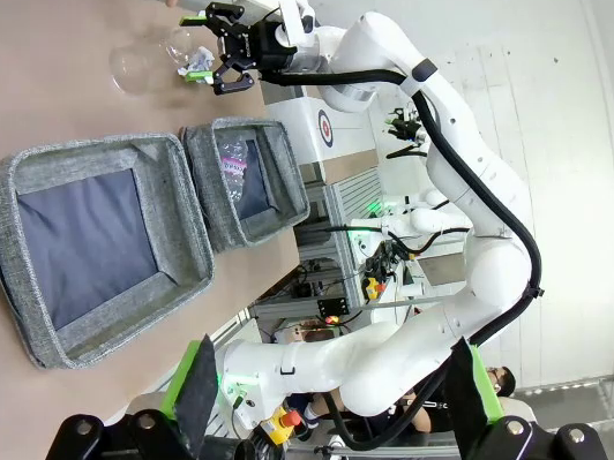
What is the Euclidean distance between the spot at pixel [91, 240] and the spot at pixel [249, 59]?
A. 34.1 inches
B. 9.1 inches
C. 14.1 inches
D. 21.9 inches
C.
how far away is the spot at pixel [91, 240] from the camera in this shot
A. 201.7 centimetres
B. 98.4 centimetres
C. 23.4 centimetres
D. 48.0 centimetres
D.
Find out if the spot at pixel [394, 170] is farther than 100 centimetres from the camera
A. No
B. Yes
B.
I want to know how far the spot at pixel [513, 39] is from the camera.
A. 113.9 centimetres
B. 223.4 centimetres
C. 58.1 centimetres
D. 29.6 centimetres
B.
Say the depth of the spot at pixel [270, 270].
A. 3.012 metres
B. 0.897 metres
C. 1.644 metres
B.
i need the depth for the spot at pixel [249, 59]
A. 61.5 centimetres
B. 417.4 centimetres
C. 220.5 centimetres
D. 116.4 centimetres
A.
